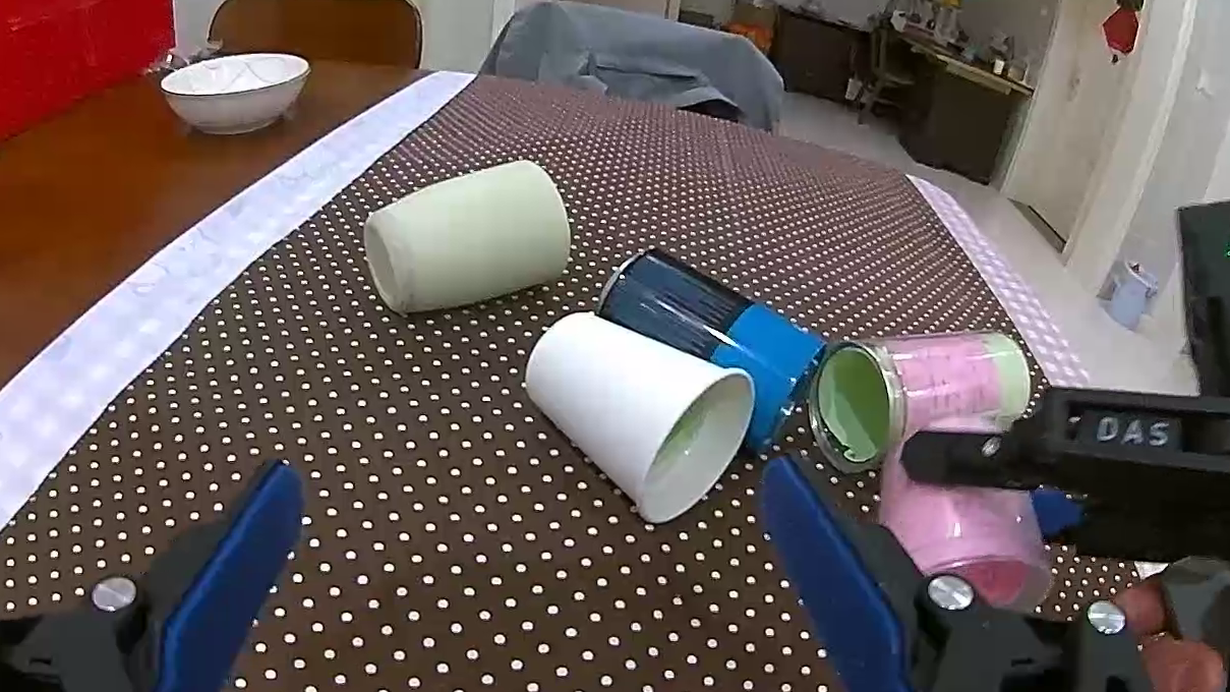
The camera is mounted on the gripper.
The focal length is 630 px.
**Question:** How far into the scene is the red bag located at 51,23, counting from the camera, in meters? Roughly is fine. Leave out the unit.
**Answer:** 0.58

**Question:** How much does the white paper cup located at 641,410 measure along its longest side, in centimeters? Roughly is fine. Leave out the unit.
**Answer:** 10

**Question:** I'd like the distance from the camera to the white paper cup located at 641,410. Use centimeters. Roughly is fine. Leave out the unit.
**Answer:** 23

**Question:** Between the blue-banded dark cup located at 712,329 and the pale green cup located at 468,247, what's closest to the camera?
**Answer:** blue-banded dark cup

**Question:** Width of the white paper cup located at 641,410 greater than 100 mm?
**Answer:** No.

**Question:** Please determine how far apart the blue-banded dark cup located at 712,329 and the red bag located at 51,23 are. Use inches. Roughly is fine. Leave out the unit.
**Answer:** 33

